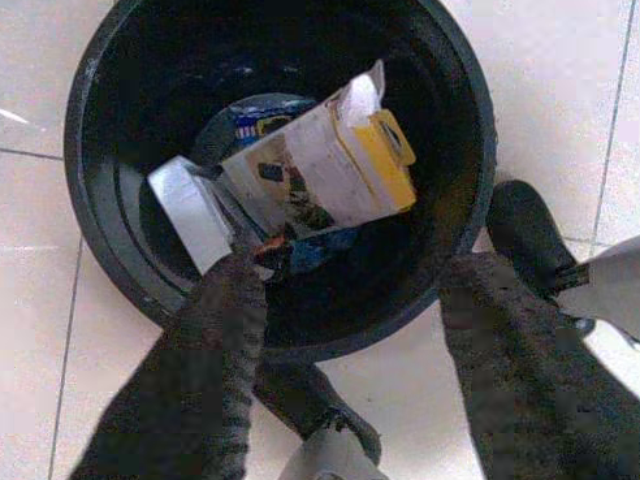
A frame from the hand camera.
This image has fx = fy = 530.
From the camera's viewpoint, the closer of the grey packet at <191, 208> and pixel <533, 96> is the grey packet at <191, 208>.
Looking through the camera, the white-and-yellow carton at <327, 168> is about 16.0 inches away.
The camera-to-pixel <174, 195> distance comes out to 15.8 inches.
